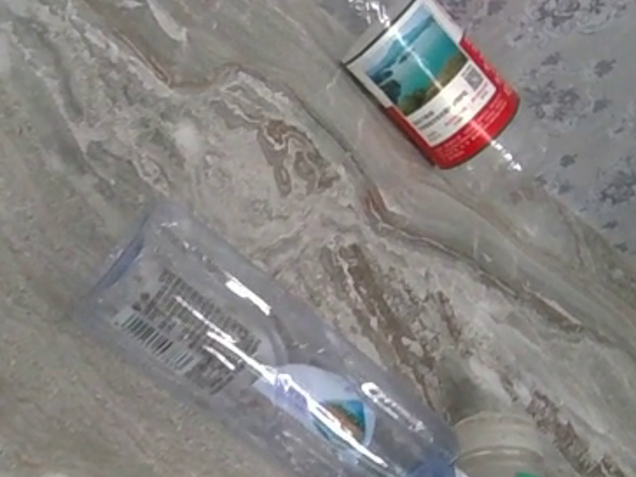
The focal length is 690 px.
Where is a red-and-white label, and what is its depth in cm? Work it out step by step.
Position in the image: (423, 72)
Endpoints: (386, 28), (488, 143)
Size in the image = sqrt((488 - 386)**2 + (143 - 28)**2) = 154 px
True size ~ 8.9 cm
Depth = focal length * true size / size in the image = 690 * 8.9 / 154 = 39.9 cm
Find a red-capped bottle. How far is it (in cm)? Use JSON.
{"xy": [400, 46], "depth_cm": 38.1}
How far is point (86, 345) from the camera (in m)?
0.254
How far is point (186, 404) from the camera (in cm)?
26.8
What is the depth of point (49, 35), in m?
0.298
